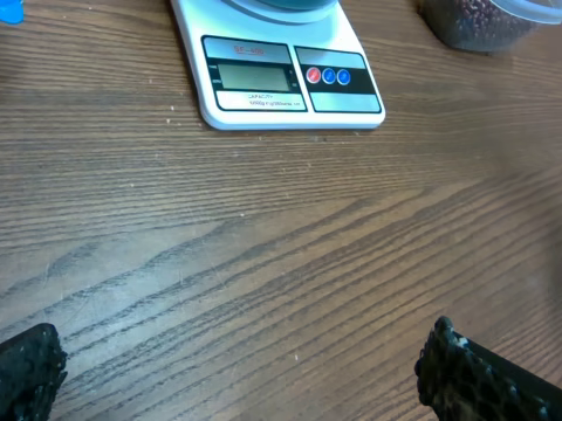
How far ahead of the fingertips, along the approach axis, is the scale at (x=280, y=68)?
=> 21.0 cm.
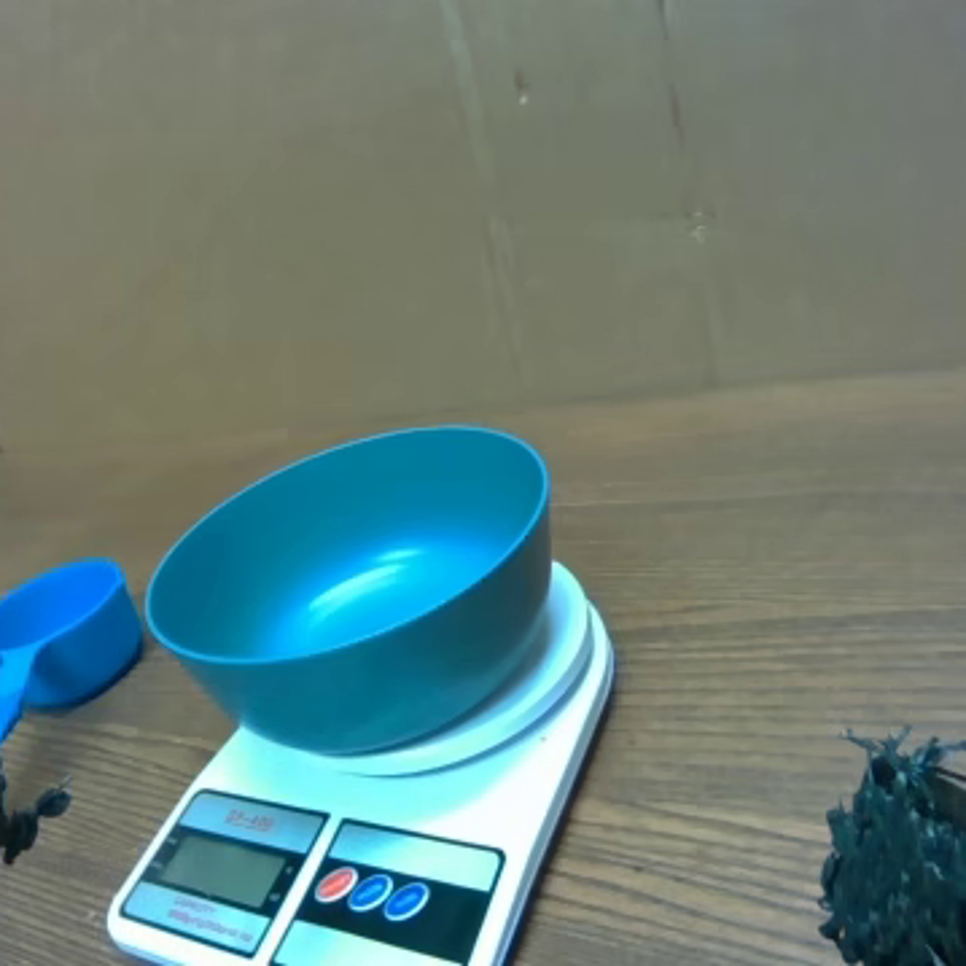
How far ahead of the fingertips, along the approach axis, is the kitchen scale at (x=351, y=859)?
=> 15.2 cm.
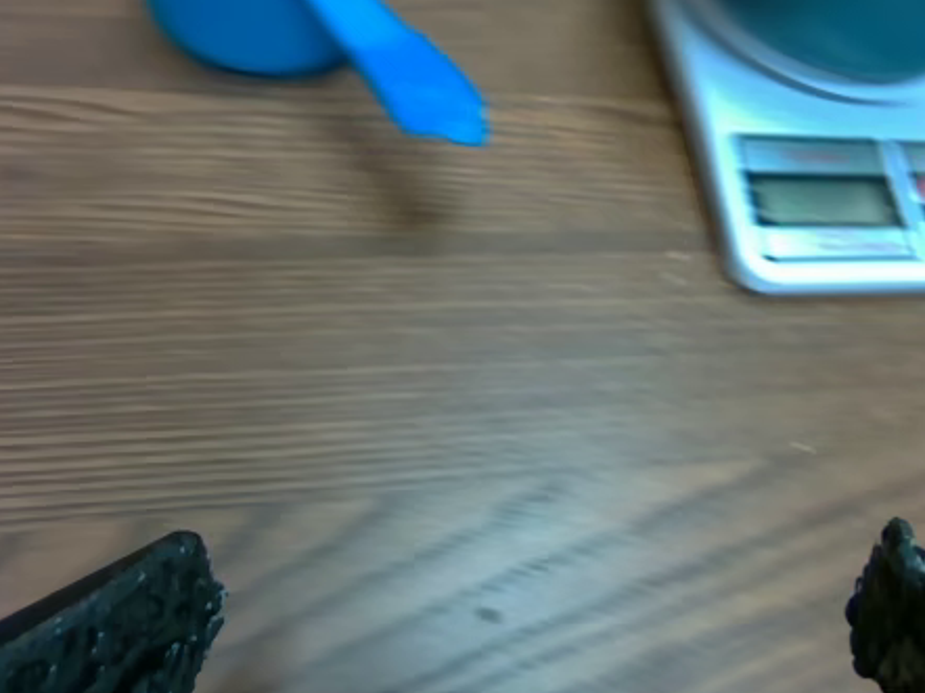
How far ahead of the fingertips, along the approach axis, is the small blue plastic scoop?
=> 14.7 cm.
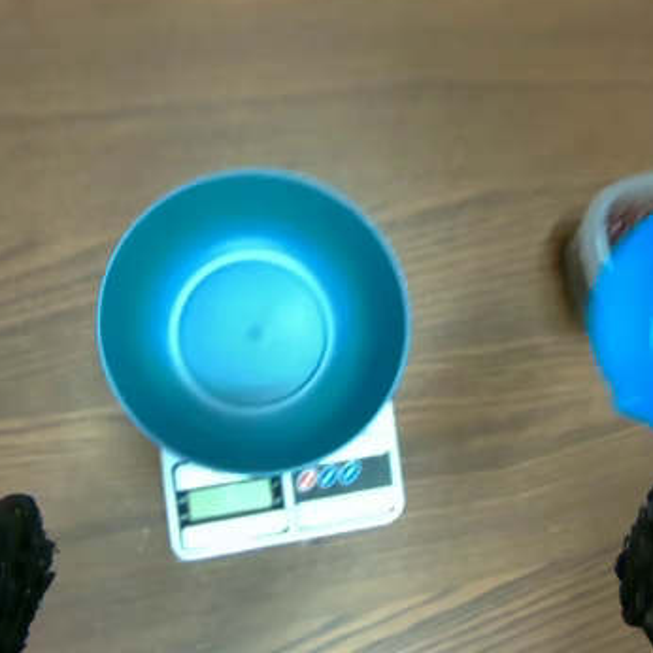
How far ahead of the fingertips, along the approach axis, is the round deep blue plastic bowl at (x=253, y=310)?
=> 28.7 cm.
